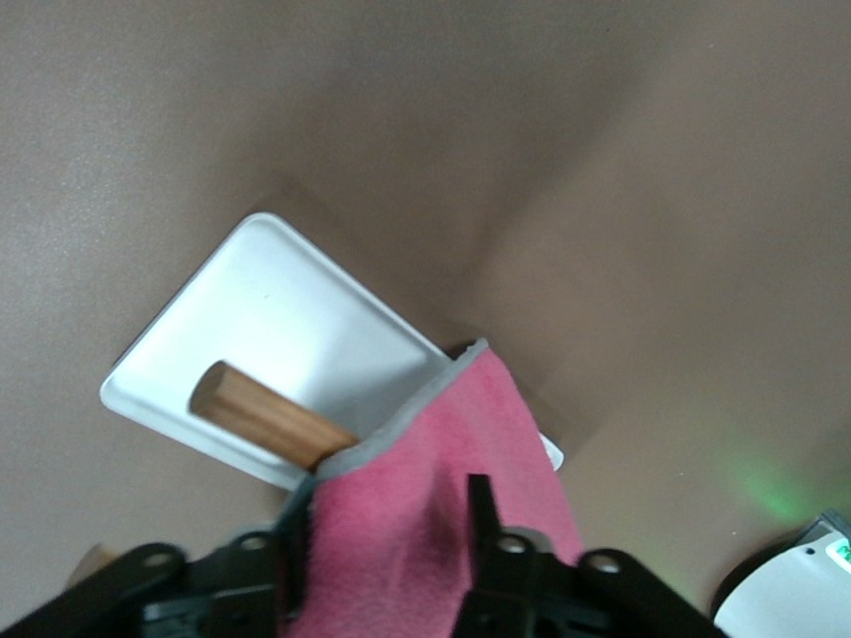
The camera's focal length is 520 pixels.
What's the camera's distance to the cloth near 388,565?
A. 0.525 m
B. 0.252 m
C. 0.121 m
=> C
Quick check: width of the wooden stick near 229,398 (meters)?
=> 0.012 m
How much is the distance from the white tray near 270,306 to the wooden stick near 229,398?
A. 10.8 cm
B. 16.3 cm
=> A
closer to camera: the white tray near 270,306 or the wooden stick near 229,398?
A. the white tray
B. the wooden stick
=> B
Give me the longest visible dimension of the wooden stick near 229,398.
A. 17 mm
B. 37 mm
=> B
